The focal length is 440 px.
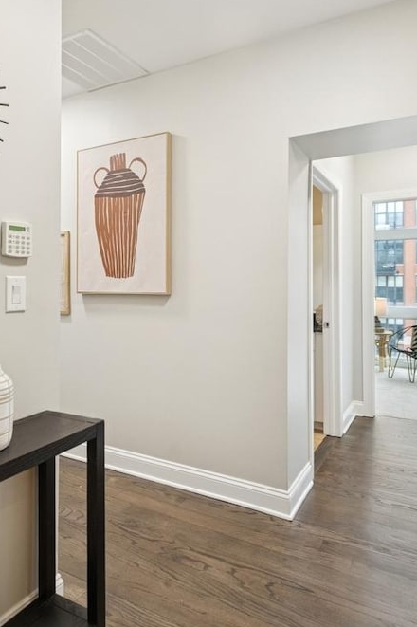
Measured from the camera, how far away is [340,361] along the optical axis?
3.84 m

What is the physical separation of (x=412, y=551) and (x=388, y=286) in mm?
6487

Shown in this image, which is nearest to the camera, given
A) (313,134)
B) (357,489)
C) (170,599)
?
(170,599)

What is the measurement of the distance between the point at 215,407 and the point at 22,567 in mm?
1328

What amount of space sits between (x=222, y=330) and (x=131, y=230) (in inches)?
35.5

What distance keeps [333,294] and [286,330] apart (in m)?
1.41

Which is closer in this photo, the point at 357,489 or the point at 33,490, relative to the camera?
the point at 33,490

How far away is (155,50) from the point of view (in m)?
2.49

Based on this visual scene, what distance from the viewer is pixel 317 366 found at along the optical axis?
4.10 metres

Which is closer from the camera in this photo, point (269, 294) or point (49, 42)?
point (49, 42)

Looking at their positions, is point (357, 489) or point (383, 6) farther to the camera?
point (357, 489)

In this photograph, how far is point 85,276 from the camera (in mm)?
3074

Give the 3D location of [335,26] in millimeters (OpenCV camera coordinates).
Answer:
(670, -1522, 2214)

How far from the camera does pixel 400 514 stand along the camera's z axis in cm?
261

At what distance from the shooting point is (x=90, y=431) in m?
1.49

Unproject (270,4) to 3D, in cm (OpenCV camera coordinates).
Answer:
(31, -155, 208)

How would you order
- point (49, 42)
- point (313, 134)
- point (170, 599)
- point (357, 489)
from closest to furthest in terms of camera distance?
point (49, 42), point (170, 599), point (313, 134), point (357, 489)

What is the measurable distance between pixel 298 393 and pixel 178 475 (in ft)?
2.98

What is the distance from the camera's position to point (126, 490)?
2.80 metres

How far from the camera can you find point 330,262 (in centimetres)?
370

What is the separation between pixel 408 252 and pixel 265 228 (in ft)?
20.3

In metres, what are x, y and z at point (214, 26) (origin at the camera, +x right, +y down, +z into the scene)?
(0.03, -1.57, 2.25)

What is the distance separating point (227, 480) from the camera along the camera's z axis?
272 centimetres
